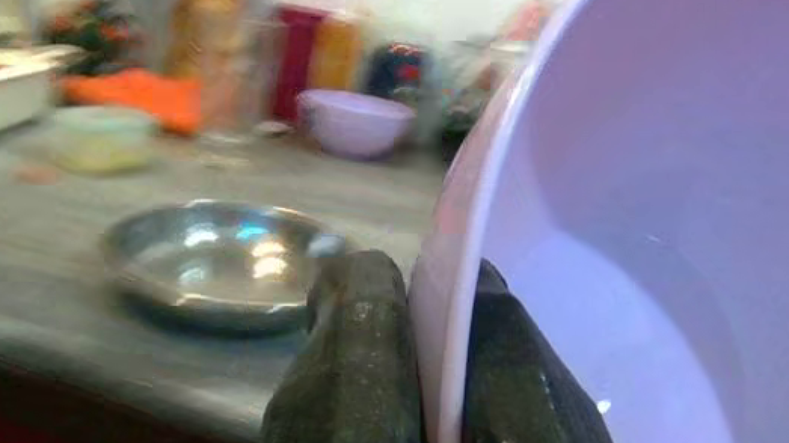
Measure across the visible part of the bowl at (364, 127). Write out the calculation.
Actual size ≈ 12.6 cm
Endpoints: (300, 117), (403, 134)
Size in pixels = √((403 − 300)² + (134 − 117)²) = 104 px
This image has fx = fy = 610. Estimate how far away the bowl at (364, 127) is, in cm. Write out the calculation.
Distance from the camera = focal length × actual size / size in pixels = 610 × 12.6 / 104 = 73.9 cm
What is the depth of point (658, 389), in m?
0.13
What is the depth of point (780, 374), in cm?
13.6
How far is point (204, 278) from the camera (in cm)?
38.2
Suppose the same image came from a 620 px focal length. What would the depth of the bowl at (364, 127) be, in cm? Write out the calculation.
Distance from the camera = focal length × actual size / size in pixels = 620 × 12.6 / 104 = 75.1 cm
